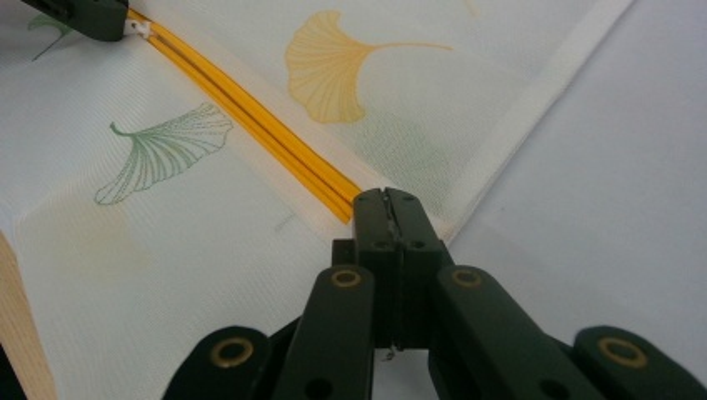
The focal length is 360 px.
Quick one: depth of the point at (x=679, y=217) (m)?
0.102 m
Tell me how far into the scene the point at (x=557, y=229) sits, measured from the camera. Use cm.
10.6 cm
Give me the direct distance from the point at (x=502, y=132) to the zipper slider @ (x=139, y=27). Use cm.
17.4 cm
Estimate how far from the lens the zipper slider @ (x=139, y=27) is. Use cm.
17.5 cm
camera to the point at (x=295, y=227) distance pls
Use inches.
4.0 in
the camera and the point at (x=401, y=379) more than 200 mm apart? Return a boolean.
false
